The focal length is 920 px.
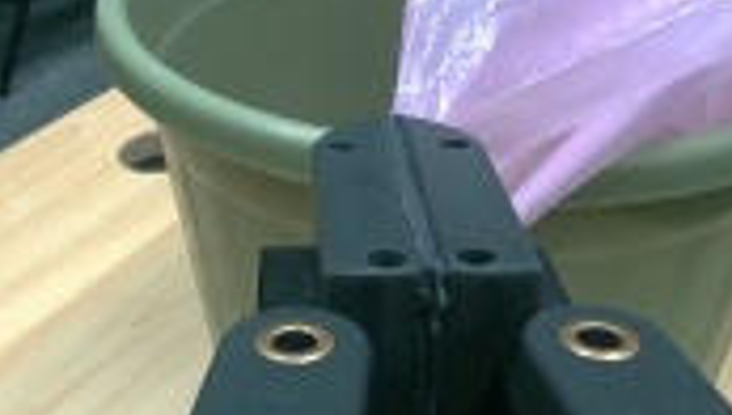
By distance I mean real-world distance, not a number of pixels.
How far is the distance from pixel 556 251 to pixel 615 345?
12.2 centimetres

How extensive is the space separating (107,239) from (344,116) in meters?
0.182

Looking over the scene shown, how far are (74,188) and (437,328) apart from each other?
47.6 centimetres

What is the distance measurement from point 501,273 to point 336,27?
0.288 metres

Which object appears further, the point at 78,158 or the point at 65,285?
the point at 78,158

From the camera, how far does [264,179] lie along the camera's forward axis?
20.5cm

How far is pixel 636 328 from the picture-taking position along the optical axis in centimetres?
7.9

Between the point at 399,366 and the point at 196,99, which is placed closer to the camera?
the point at 399,366

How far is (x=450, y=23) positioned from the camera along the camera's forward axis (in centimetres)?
16.6

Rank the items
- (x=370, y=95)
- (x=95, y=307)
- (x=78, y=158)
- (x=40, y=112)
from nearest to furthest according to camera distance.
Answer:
(x=370, y=95), (x=95, y=307), (x=78, y=158), (x=40, y=112)

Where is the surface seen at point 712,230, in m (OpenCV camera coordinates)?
(0.076, 0.005, 0.208)

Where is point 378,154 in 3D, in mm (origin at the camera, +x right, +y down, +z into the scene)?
(1, -7, 117)

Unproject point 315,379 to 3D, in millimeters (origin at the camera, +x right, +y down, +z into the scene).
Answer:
(-4, 13, 70)

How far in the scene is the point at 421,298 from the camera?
85 mm

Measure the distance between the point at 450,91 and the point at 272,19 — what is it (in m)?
0.195

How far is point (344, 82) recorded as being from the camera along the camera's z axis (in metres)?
0.367

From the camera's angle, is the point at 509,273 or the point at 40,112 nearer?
the point at 509,273

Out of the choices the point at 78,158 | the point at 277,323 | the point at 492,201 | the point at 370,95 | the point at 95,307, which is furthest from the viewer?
the point at 78,158

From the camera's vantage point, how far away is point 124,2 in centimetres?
24.7

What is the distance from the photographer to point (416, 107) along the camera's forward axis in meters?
0.162

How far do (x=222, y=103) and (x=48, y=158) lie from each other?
394mm

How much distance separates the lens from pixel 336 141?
0.123 m

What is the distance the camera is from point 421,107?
0.531 ft
